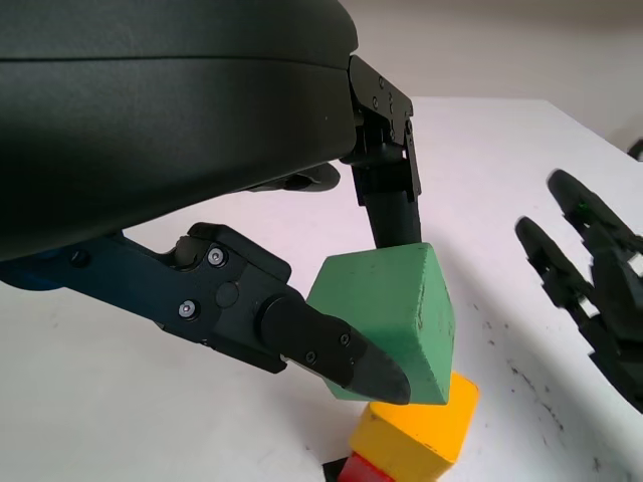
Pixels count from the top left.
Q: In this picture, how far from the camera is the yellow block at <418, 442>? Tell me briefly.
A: Estimated at 17.5 cm.
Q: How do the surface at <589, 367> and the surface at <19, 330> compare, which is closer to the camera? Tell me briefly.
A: The surface at <19, 330> is nearer the lens.
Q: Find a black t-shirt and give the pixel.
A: I can't spot any black t-shirt.
